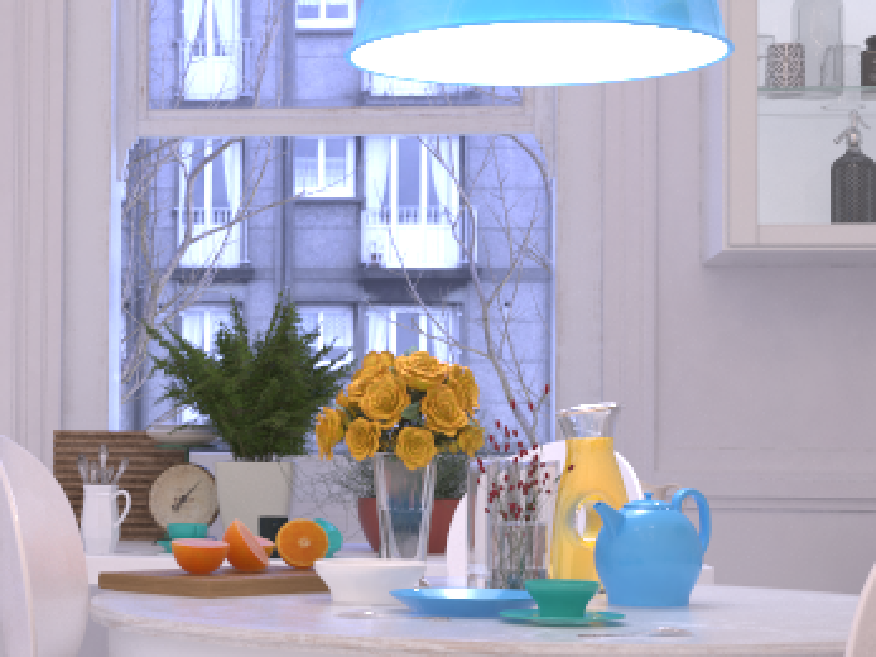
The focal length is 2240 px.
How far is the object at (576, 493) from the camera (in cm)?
311.8
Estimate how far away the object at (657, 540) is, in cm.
294.2
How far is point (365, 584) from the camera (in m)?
2.91
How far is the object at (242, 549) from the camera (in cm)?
319.3
